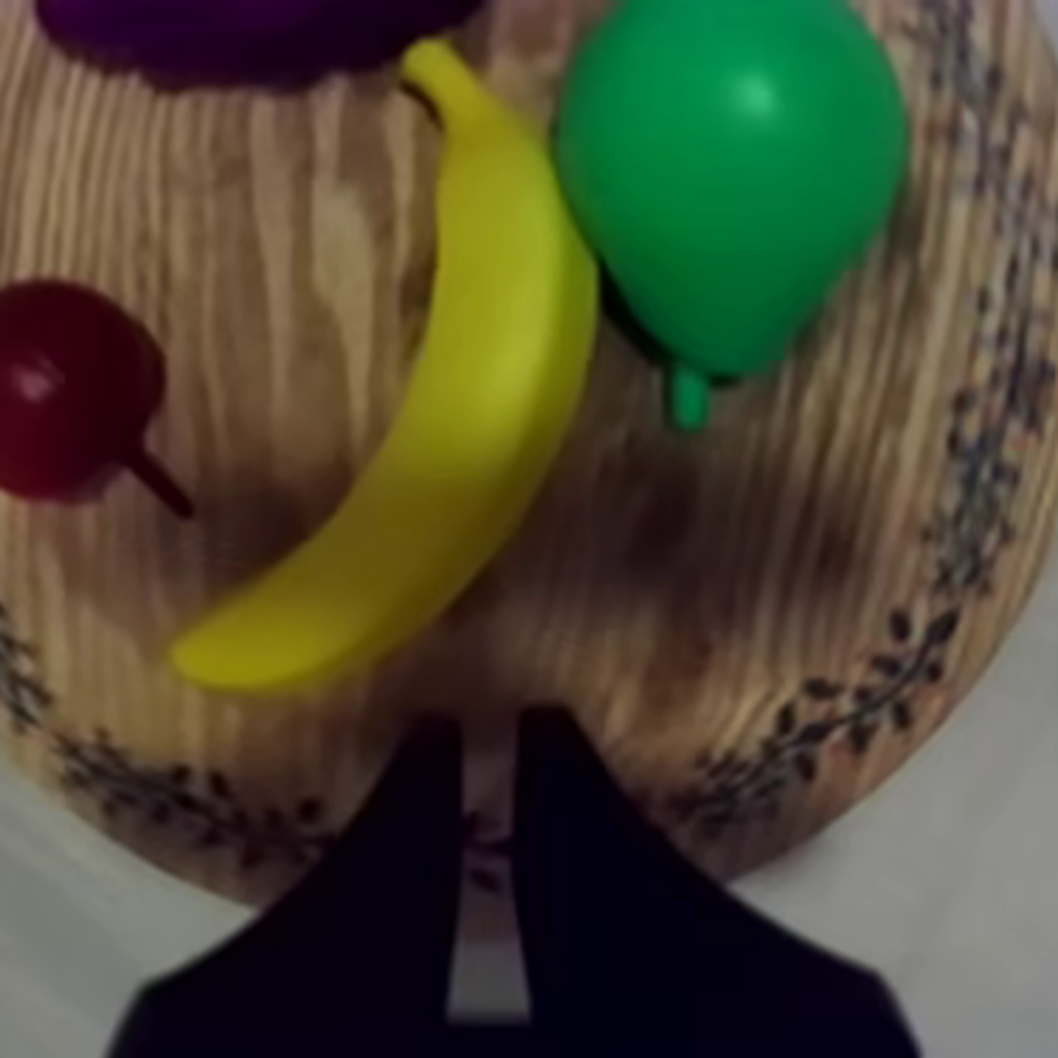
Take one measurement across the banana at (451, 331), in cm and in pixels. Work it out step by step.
Actual span ≈ 13.1 cm
Endpoints: (313, 686), (531, 127)
Span in the image = sqrt((531 - 313)^2 + (686 - 127)^2) = 600 px
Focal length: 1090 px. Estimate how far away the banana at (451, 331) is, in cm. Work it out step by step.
Depth = focal length * actual span / span in the image = 1090 * 13.1 / 600 = 23.8 cm
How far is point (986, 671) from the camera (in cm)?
23.8
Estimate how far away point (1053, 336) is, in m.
0.225
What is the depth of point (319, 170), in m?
0.251
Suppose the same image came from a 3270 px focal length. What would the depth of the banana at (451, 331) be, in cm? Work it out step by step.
Depth = focal length * actual span / span in the image = 3270 * 13.1 / 600 = 71.4 cm
